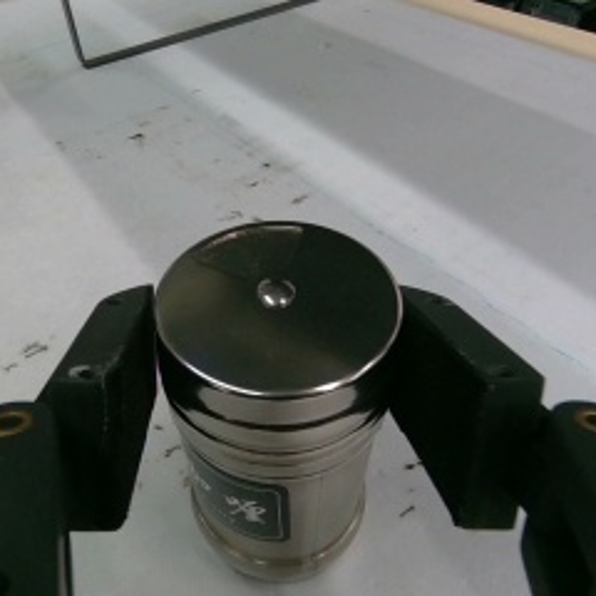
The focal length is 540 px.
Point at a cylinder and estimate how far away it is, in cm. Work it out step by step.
Pixel: (276, 299)
Endpoints: (170, 402), (386, 402)
Size in pixels = 386 - 170 = 216 px
Actual size: about 3.3 cm
Depth = focal length * actual size / size in pixels = 540 * 3.3 / 216 = 8.2 cm
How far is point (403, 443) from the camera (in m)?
0.152
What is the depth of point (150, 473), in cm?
15.3
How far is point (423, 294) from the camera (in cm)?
9.3
